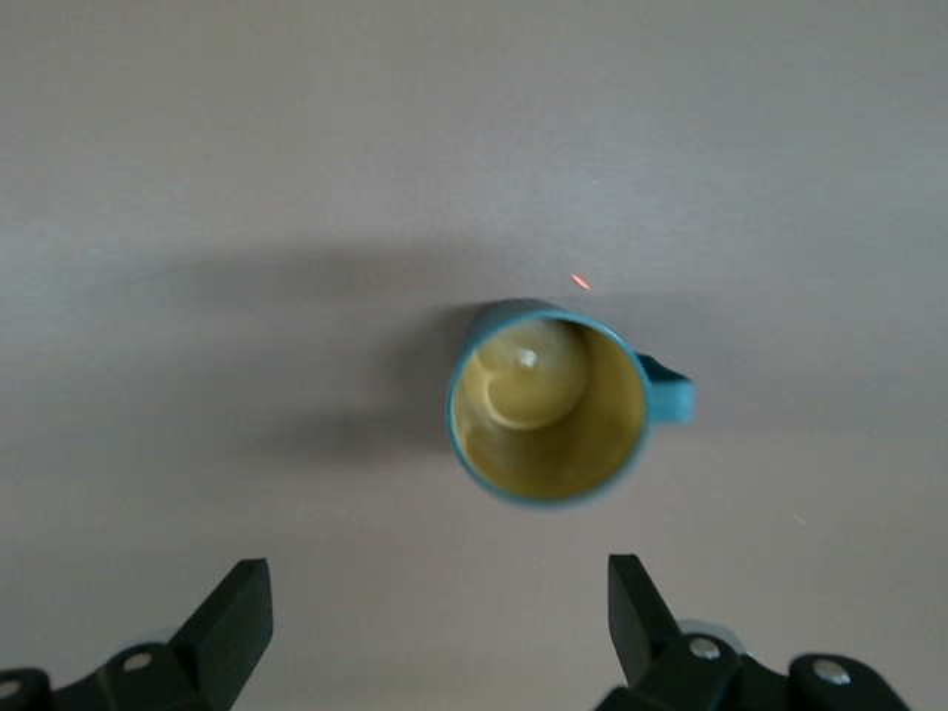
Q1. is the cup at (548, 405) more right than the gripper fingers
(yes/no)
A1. Yes

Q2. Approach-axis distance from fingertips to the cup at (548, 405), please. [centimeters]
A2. 16.3

